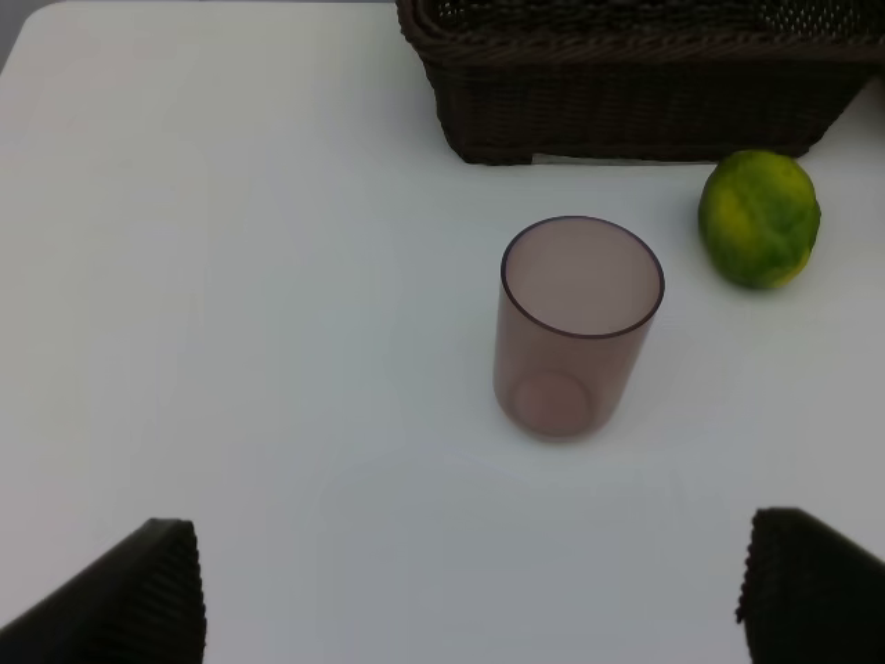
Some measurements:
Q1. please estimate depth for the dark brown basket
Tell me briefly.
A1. The depth of the dark brown basket is 48.9 centimetres.

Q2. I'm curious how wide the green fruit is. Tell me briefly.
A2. A grasp on the green fruit requires a jaw opening of about 6.3 centimetres.

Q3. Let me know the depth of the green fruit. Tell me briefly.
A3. The z-distance from the camera to the green fruit is 43.0 centimetres.

